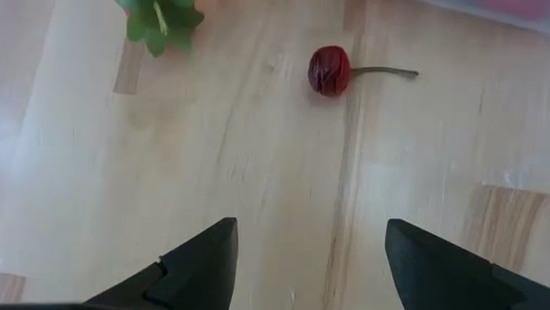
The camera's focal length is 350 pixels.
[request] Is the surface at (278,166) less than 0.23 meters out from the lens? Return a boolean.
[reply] True
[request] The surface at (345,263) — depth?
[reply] Approx. 0.153 meters
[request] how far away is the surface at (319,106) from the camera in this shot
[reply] Approx. 0.168 meters
